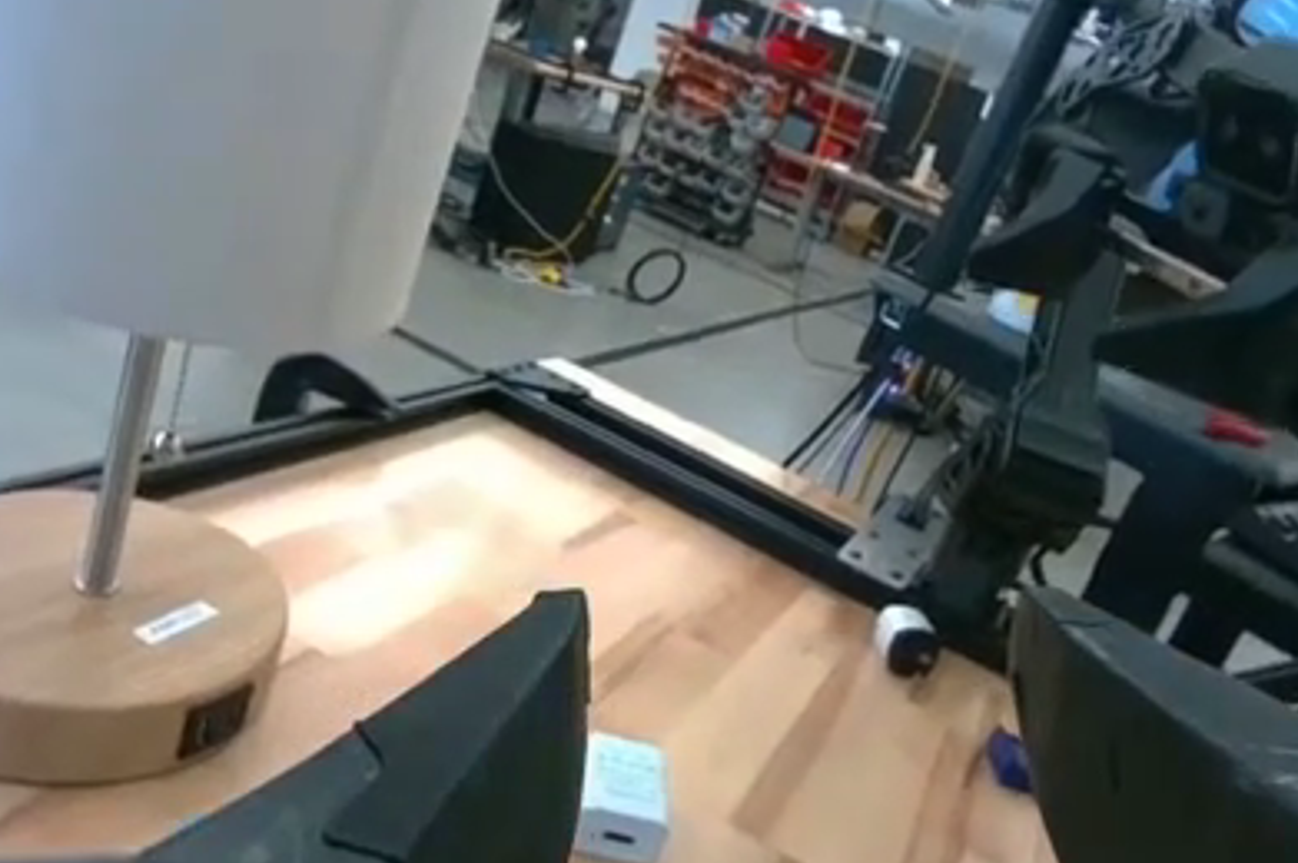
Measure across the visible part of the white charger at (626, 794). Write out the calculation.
True size ≈ 4.7 cm
Edge pixels: (617, 860), (634, 741)
Size in pixels = √((634 − 617)² + (860 − 741)²) = 120 px
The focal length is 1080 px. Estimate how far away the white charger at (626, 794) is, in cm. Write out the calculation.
Depth = focal length × true size ÷ size in pixels = 1080 × 4.7 ÷ 120 = 42.3 cm
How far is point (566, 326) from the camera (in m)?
4.09
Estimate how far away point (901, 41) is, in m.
5.03
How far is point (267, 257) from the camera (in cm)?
29.6
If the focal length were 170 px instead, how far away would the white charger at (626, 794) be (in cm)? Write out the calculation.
Depth = focal length × true size ÷ size in pixels = 170 × 4.7 ÷ 120 = 6.7 cm
